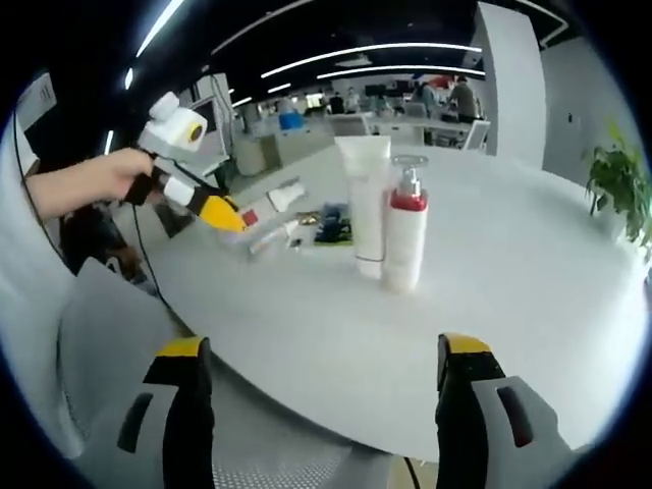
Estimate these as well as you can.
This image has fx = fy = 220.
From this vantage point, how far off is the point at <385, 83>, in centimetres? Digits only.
369.8
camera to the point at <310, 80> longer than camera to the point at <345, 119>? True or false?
true
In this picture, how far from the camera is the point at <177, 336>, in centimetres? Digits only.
25.3
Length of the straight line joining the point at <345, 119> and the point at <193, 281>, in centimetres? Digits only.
201.5
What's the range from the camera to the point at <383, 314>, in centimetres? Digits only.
24.5
